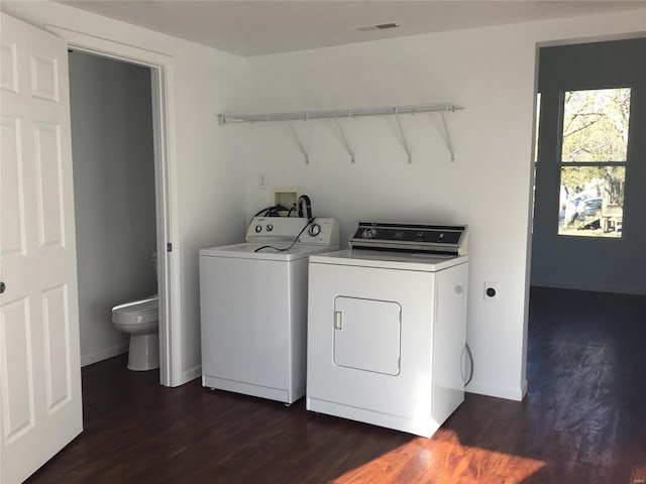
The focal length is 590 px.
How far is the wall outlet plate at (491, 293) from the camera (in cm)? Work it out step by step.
Endpoints: (490, 282), (490, 301)
Actual size ≈ 11.6 cm
Apparent size = 301 − 282 = 19 px
Distance from the camera = focal length × actual size ÷ apparent size = 590 × 11.6 ÷ 19 = 360.2 cm
